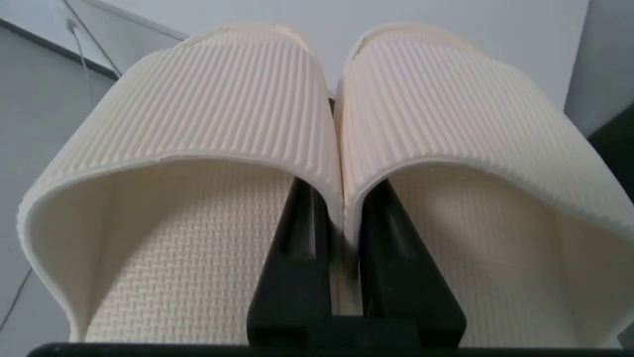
Of pixel 77,55 and pixel 63,133, nearest the camera position is pixel 77,55.
Comparing how far pixel 492,19 and pixel 54,146 are from the camera, the nearer is pixel 492,19.
In camera coordinates, pixel 575,47 has a depth of 39.6cm.
For pixel 63,105 versus pixel 477,28, closer to the camera is pixel 477,28.
The real-world distance between pixel 77,55 and pixel 63,133 is approximately 48.5cm.
